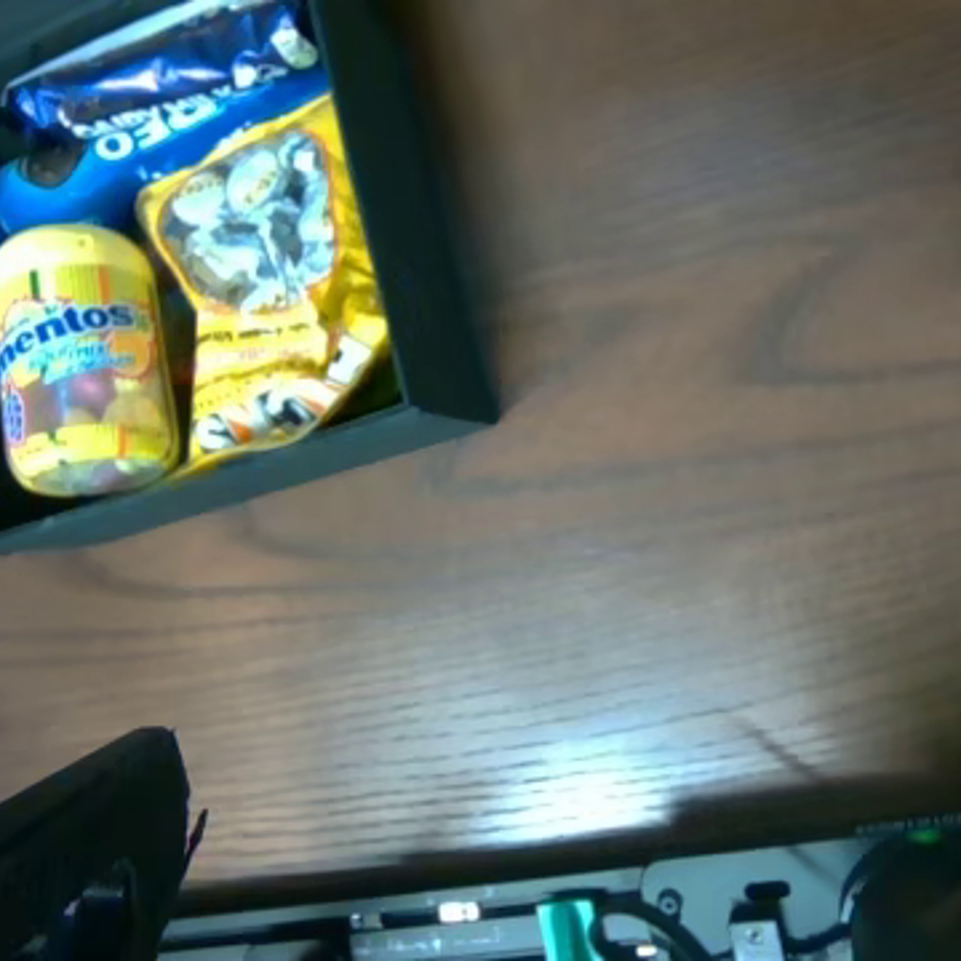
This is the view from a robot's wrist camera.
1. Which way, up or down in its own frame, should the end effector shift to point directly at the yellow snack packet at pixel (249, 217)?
Up
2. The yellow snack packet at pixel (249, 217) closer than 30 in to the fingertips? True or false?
True
